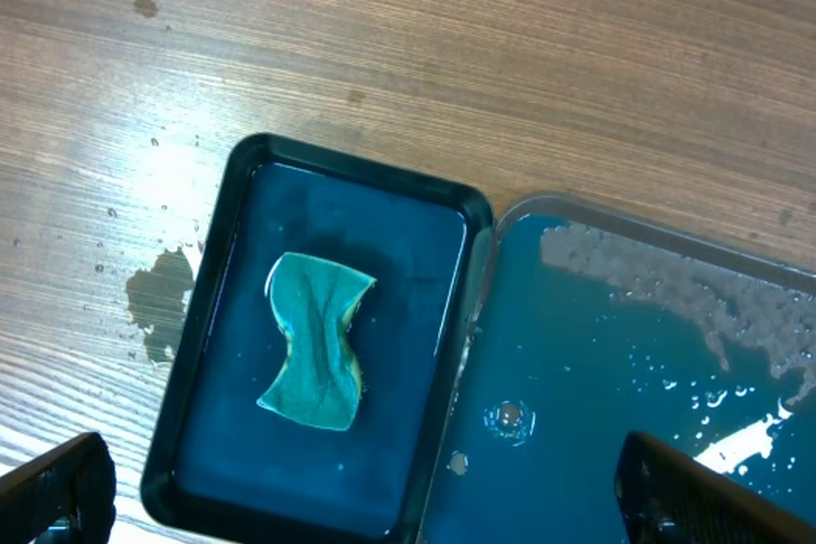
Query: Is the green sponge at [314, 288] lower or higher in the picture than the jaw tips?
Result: Higher.
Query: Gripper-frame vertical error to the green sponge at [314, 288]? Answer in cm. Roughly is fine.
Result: down 8
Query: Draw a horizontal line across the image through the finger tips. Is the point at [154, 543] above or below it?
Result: Below.
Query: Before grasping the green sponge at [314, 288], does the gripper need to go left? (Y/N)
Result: Y.
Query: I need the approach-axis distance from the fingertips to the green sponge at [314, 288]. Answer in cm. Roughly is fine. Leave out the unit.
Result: 23
